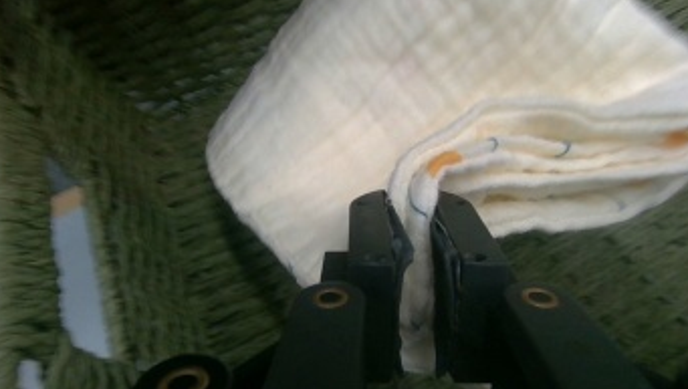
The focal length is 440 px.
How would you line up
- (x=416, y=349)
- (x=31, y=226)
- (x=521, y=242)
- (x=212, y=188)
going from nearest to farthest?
(x=416, y=349)
(x=31, y=226)
(x=521, y=242)
(x=212, y=188)

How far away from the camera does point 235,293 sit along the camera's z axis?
214 millimetres

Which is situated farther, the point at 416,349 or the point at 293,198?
the point at 293,198

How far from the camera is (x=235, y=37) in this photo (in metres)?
0.258

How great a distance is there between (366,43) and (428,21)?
0.076 ft

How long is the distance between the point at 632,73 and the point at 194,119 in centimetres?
23.5

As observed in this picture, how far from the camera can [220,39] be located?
0.256 metres

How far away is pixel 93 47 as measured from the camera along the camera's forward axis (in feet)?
0.740

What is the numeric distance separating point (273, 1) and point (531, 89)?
18.1cm

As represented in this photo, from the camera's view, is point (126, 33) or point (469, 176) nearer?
point (469, 176)

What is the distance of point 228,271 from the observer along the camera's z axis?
0.723 ft

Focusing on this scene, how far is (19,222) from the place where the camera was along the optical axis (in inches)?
4.51

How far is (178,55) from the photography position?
0.826 ft

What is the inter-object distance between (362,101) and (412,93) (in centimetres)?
1.8

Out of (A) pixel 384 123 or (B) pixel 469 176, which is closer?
(B) pixel 469 176

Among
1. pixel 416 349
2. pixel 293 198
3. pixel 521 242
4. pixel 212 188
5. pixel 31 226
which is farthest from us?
pixel 212 188

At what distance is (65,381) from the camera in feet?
0.339

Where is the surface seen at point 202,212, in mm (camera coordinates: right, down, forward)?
(-75, 10, 240)

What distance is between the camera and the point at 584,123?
10.2 centimetres

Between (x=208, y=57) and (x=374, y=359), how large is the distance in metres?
0.230

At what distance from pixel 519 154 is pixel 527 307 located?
53 millimetres

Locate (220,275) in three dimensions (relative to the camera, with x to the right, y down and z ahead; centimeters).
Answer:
(-6.0, 4.0, 22.0)

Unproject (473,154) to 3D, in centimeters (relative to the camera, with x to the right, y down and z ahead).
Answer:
(3.2, -1.0, 10.5)
